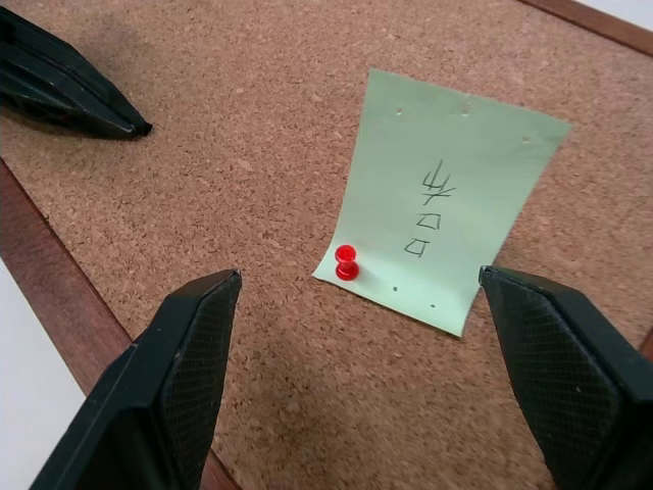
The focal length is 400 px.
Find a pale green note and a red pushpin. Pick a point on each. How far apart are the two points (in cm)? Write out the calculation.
Pale green note: at (447, 165), depth ~ 11.5 cm
Red pushpin: at (348, 270), depth ~ 13.3 cm
Offset in the image plane ~ 4.1 cm
Depth offset = 13.3 - 11.5 = 1.8 cm
Straight-line distance = sqrt(offset in the image plane**2 + depth offset**2) = sqrt(4.1**2 + 1.8**2) = 4.5 cm
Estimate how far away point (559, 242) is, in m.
0.141
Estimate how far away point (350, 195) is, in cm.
13.5
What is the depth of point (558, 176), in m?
0.158
